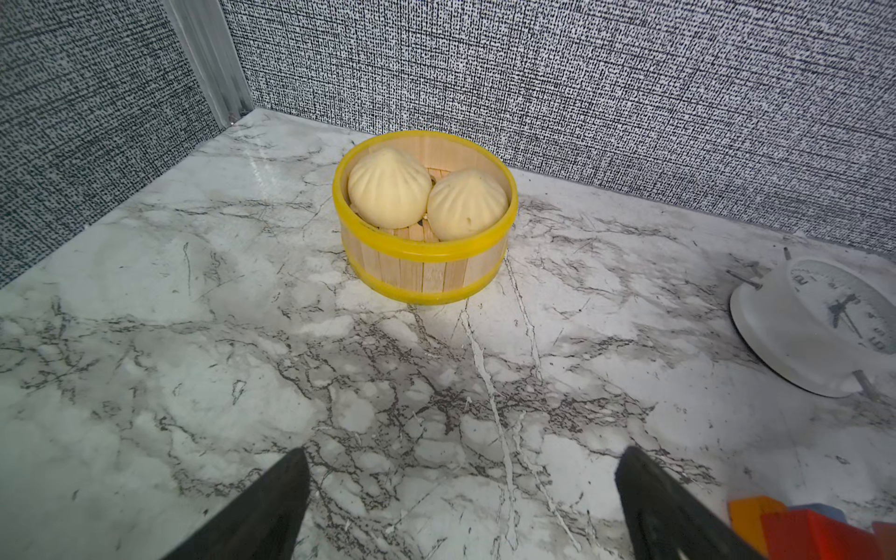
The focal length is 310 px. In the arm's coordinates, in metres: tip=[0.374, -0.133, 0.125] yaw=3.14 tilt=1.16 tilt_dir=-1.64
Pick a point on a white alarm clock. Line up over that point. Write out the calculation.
White alarm clock: at (813, 318)
Going straight down, the gripper lands at: (430, 517)
Error right in the image ≈ 0.294 m
Error up in the image ≈ 0.117 m
Image right, in the arm's axes = (cos(yaw), sin(yaw)) = (cos(3.14), sin(3.14)) = (-1.000, 0.002)
Image up, in the arm's axes = (-sin(yaw), cos(yaw)) = (-0.002, -1.000)
Move = error right × image right + error up × image up = 0.294 × (-1.000, 0.002) + 0.117 × (-0.002, -1.000) = (-0.294, -0.116) m
New position = tip + move = (0.374, -0.133) + (-0.294, -0.116) = (0.080, -0.249) m
Distance to move = √((-0.294)² + (-0.116)²) = 0.316 m
Lined up before moving (within 0.02 m)? 0.316 ≥ 0.02, so no
